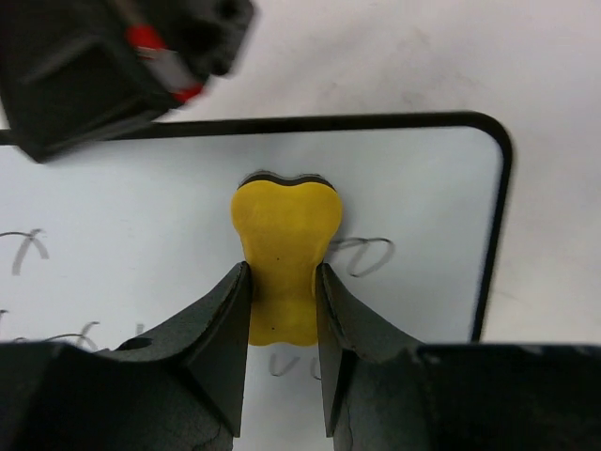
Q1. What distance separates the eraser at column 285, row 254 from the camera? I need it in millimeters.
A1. 140 millimeters.

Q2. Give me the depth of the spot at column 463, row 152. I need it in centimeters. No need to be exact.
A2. 15 centimeters.

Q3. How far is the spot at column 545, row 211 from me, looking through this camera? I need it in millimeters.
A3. 280 millimeters.

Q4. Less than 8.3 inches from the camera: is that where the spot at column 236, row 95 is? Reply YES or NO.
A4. NO.

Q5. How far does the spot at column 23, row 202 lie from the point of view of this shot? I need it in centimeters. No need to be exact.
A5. 15 centimeters.

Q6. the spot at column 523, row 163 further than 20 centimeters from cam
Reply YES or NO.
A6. YES.

